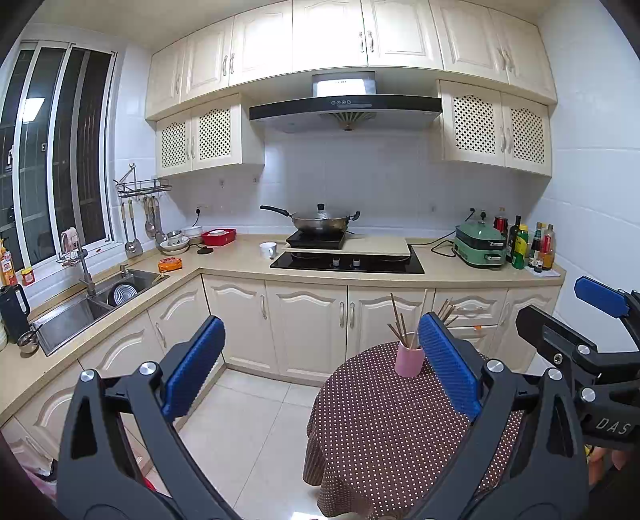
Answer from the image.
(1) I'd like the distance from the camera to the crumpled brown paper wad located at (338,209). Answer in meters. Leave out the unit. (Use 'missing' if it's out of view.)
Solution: missing
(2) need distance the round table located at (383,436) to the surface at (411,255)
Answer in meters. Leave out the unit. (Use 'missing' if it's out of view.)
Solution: 1.01
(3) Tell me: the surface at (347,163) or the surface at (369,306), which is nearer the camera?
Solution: surface at (369,306)
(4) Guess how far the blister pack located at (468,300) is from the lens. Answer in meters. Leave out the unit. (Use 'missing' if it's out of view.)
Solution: missing
